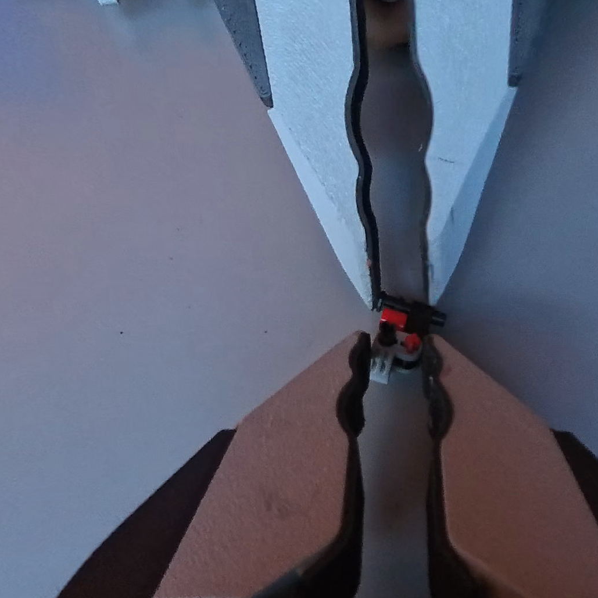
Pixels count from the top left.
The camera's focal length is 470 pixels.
Query: For the pale grey table at (22,201) and point (72,360), how much farther from the camera is the first? [mm] Just the number.
Result: 38
Query: For this image, is the small light grey connector at (382,361) less than 200 mm away from the camera?
Result: Yes.
Query: Quick check: how far is the pale grey table at (22,201) from the small light grey connector at (382,361)? [mm] Just the number.
Result: 160
Query: How far off is point (83,251) from whoever took this picture? [mm] Just the number.
Result: 205
Query: Can you tell how far point (89,72) is from the camera? [mm] Just the number.
Result: 249
Query: How far back from the lens is point (33,169)? [mm] Just the number.
Result: 228
Query: As seen in the photo, which lies farther from the camera: point (315,576) or point (597,13)?
Result: point (597,13)
